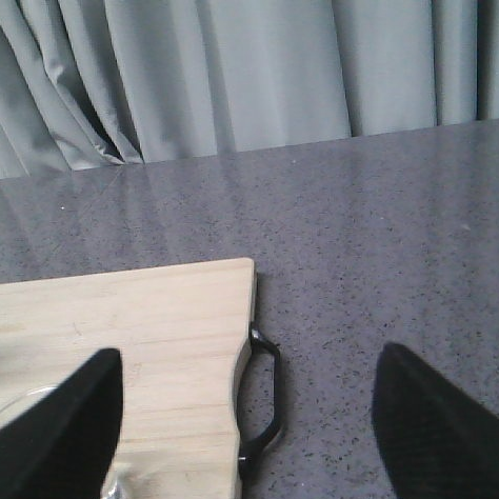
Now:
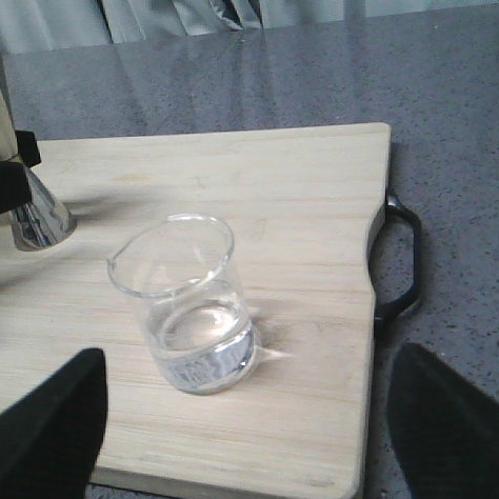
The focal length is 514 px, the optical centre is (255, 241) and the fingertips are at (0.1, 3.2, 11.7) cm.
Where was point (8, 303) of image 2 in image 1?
out of view
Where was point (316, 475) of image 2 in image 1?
out of view
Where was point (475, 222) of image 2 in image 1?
[327, 347]
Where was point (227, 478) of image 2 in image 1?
out of view
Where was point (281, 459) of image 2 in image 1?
out of view
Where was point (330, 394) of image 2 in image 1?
out of view
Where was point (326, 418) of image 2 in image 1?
out of view
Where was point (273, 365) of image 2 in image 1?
out of view
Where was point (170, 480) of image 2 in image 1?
out of view
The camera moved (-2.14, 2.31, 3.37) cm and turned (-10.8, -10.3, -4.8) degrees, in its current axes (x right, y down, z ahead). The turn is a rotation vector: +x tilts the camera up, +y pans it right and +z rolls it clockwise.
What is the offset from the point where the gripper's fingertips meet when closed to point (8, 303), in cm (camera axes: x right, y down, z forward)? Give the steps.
Match in image 1: out of view, so can't triangulate
Depth by eye ~ 28.6 cm
Right of the camera ~ -13.6 cm
Down from the camera ~ 3.4 cm
Offset = (right, down, depth) - fingertips = (-13.6, 3.4, 28.6) - (0.1, 3.2, 11.7) = (-13.7, 0.2, 16.9) cm
Between the fingers? no
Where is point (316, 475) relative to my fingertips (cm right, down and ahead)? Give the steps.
Match in image 1: out of view, so can't triangulate
Depth by eye ~ 17.8 cm
Right of the camera = (x - centre x) * depth / focal length = (316 - 255) * 17.8 / 514 = 2.1 cm
Down from the camera = (y - centre y) * depth / focal length = (475 - 241) * 17.8 / 514 = 8.1 cm
Offset = (right, down, depth) - fingertips = (2.1, 8.1, 17.8) - (0.1, 3.2, 11.7) = (2.0, 4.9, 6.1) cm
Between the fingers? no
